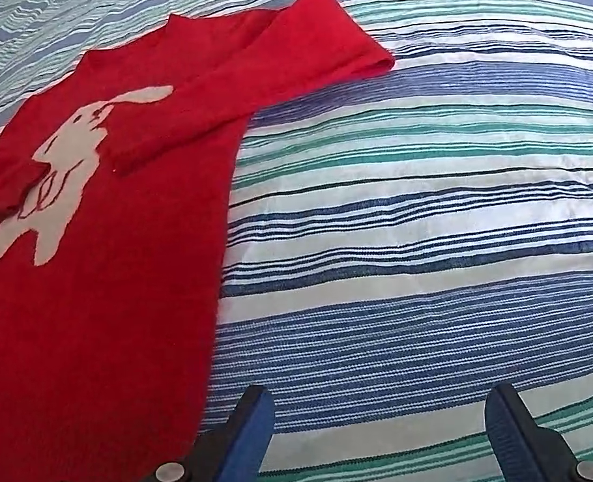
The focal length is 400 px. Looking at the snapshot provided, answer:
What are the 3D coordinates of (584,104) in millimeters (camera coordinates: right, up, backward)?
(209, 112, -233)

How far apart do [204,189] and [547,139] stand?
0.220 m

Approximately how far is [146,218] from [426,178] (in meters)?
0.171

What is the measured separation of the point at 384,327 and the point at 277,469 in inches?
3.06

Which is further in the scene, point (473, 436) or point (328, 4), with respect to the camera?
point (328, 4)

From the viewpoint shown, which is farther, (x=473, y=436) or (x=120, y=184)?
(x=120, y=184)

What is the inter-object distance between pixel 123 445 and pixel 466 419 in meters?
0.154

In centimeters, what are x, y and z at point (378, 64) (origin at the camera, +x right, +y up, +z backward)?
(5.7, 13.6, -28.1)

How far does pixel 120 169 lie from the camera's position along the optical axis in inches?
11.14

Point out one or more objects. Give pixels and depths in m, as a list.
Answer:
- cover (502, 231): 0.186 m
- sweater (66, 309): 0.214 m

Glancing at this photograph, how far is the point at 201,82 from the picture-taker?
32.6cm

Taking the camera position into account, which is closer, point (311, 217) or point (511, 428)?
point (511, 428)

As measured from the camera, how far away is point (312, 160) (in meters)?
0.241

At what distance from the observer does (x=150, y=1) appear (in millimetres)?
578

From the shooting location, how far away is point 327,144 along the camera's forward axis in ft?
0.808

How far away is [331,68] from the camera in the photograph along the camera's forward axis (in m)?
0.283

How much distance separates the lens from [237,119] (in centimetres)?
28.4

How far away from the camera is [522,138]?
221 millimetres
